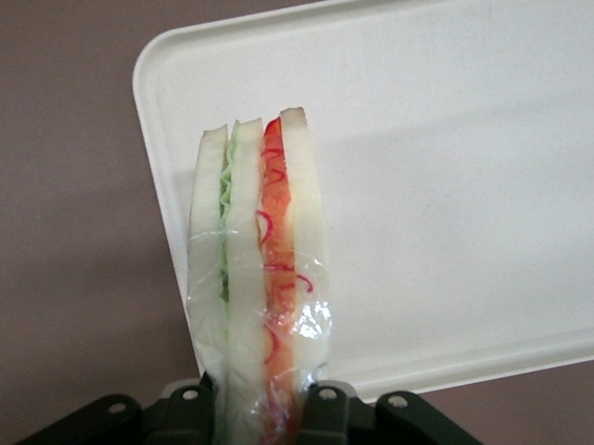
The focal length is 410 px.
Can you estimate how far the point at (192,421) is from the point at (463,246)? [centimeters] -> 23.4 centimetres
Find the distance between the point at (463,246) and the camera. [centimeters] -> 28.5 centimetres
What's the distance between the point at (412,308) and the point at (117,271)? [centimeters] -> 21.0 centimetres
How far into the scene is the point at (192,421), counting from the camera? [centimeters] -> 10.3 centimetres
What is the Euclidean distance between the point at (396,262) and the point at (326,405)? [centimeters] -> 18.6 centimetres
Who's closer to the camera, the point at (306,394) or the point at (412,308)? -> the point at (306,394)
